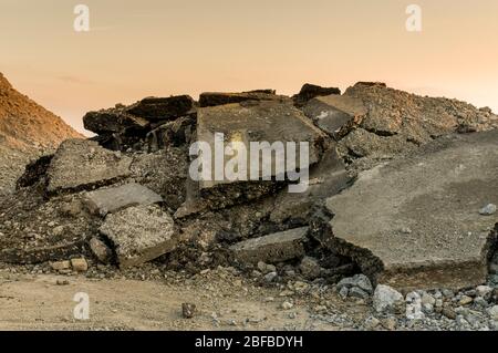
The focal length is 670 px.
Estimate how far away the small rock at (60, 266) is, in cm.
671.1
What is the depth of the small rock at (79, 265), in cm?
666.8
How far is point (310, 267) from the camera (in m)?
6.174
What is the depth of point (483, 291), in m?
5.262
